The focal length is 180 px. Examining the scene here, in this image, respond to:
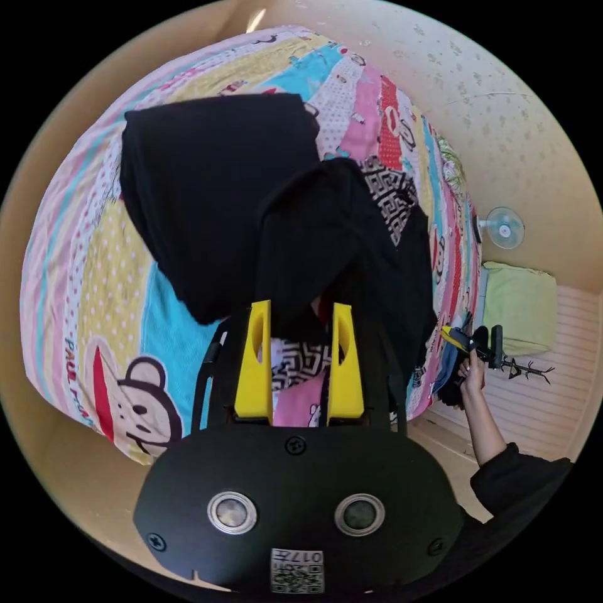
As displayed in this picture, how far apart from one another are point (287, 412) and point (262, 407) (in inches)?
9.08

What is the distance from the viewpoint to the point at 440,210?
0.484 meters

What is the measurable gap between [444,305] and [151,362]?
2.701 ft

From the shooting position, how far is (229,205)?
0.521 feet

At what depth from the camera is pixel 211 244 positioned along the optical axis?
0.159 meters

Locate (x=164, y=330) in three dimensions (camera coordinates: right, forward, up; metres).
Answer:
(-0.160, 0.166, -0.026)

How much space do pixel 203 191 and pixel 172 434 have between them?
1.004 feet

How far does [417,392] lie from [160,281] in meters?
0.740

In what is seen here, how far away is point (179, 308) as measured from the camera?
0.173m

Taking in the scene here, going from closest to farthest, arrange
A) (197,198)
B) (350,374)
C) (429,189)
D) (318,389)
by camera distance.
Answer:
(350,374), (197,198), (318,389), (429,189)

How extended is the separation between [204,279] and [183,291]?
2.6 cm

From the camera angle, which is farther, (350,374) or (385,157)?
(385,157)

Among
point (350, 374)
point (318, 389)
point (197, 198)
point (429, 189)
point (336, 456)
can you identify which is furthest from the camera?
point (429, 189)

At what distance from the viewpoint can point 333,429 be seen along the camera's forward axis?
5.0 centimetres

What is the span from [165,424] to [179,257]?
21.4 cm

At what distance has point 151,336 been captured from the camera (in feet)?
0.519

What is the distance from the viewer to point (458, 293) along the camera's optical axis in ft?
2.104

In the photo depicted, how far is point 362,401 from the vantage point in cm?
6.5

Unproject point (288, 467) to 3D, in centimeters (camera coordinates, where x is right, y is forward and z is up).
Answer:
(-0.5, 4.0, -4.8)

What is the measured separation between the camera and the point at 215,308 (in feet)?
0.581

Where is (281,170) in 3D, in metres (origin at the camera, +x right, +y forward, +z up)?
(-0.027, 0.173, 0.163)

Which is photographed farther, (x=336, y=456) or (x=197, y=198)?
(x=197, y=198)

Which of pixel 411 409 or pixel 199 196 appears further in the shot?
pixel 411 409
